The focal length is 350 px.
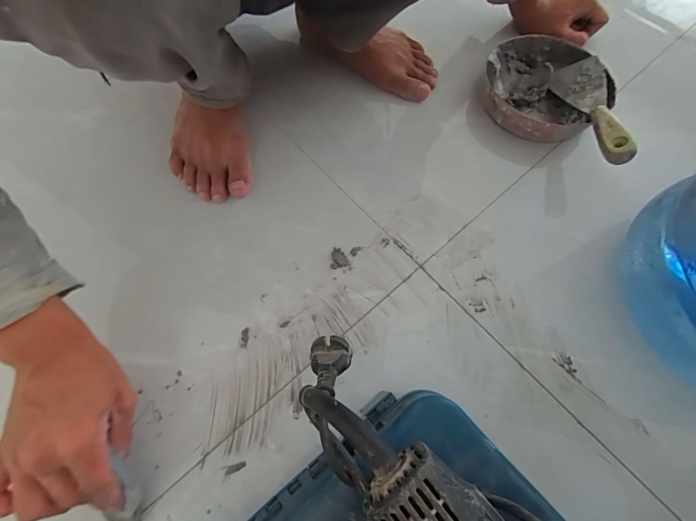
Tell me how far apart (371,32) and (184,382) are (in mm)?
452

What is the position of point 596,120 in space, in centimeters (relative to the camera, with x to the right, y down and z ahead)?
(30.6, -17.2, 43.0)

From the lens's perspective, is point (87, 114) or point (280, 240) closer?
point (280, 240)

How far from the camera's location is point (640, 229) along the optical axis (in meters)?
0.383

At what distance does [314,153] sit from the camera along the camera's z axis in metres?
0.470

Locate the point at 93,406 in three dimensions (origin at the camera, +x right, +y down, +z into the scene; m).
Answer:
(-0.197, 0.112, 0.270)

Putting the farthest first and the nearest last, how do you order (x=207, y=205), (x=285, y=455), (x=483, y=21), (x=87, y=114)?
(x=483, y=21) → (x=87, y=114) → (x=207, y=205) → (x=285, y=455)

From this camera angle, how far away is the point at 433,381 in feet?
1.182

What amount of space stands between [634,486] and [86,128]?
77.3cm

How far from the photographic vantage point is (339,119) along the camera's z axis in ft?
1.618

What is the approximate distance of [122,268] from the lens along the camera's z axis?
43.0 cm

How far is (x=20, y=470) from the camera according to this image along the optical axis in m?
0.250

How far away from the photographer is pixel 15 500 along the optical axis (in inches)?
9.93

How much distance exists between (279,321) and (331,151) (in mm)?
238

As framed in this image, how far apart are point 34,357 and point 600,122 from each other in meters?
0.619

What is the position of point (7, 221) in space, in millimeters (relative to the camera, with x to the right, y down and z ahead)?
(-271, -31, 278)

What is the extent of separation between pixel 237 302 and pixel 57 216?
0.268 meters

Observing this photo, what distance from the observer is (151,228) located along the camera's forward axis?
17.47 inches

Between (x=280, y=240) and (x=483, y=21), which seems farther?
(x=483, y=21)

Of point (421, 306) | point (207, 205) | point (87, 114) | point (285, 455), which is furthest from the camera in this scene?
point (87, 114)

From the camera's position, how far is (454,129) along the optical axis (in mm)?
517

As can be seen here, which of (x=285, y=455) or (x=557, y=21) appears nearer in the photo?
(x=285, y=455)

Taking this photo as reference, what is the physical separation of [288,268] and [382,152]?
20.9cm
